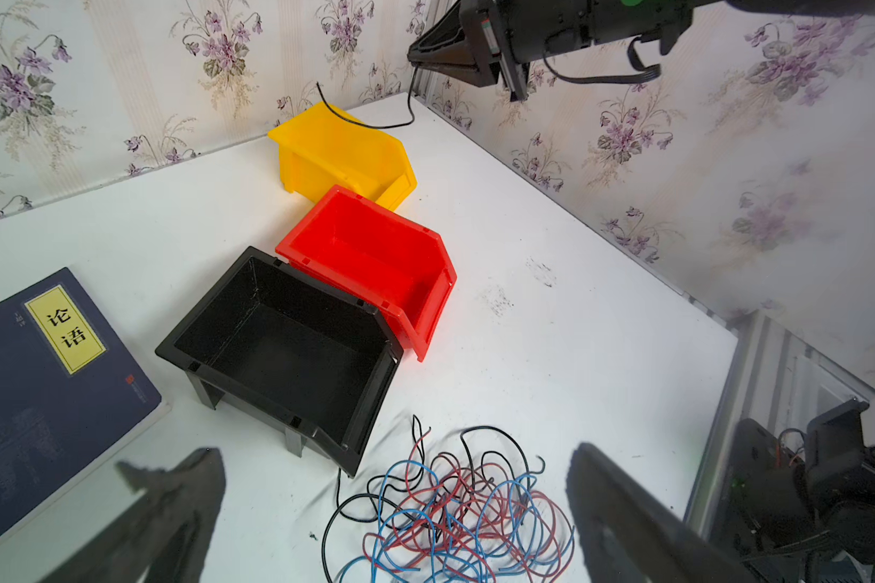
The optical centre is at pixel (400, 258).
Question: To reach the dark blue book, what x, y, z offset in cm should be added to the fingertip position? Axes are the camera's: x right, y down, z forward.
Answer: (-30.7, 5.4, 20.6)

